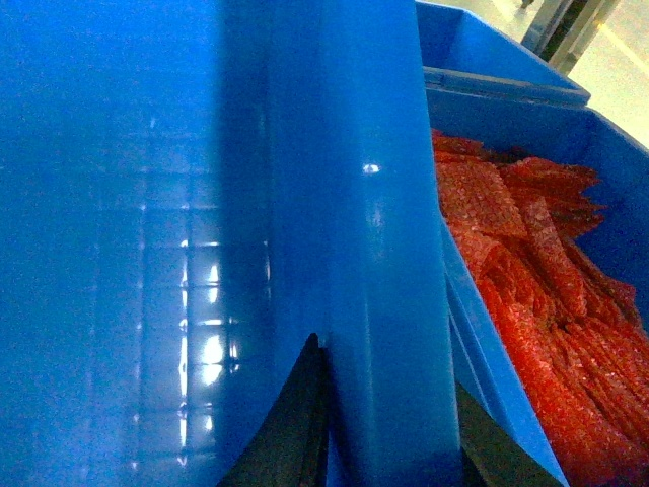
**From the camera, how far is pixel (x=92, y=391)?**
0.188 meters.

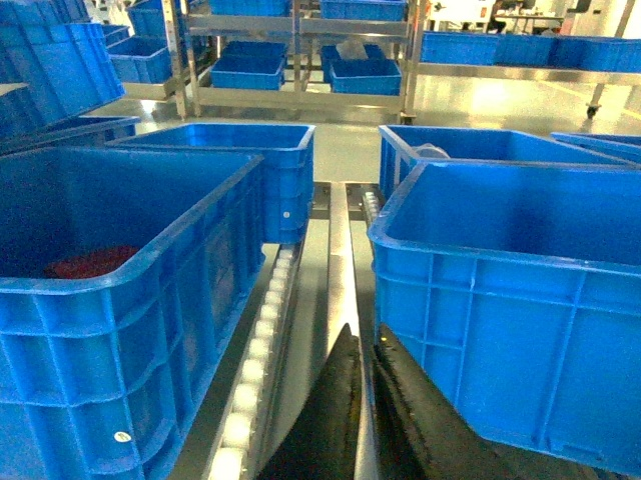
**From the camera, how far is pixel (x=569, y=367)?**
0.276 meters.

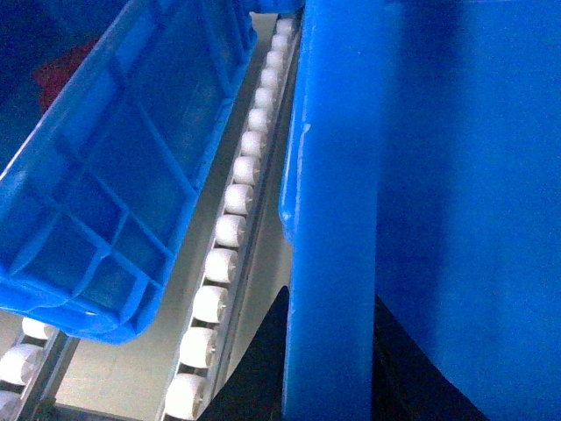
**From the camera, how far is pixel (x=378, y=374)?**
0.076 meters.

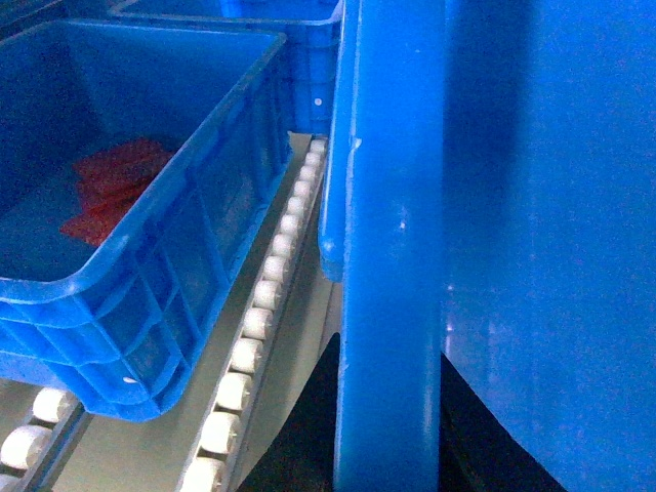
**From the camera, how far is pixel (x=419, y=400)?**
0.064 meters.

